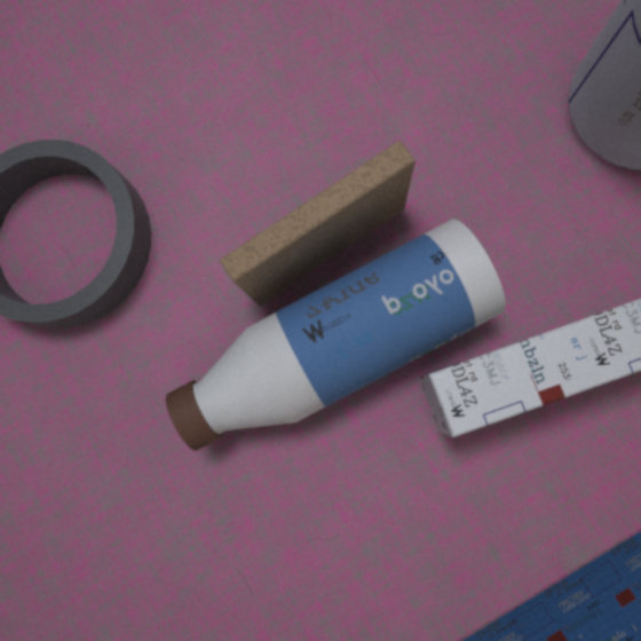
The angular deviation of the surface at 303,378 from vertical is 65 degrees.
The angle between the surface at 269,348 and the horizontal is 19 degrees.
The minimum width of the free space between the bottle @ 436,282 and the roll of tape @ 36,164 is 6 cm.
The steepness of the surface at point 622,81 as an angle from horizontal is 90 degrees.
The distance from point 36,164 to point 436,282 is 21 cm.
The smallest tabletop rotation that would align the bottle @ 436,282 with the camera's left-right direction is 28 degrees.
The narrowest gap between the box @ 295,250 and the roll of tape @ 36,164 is 6 cm.
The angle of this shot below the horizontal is 81 degrees.
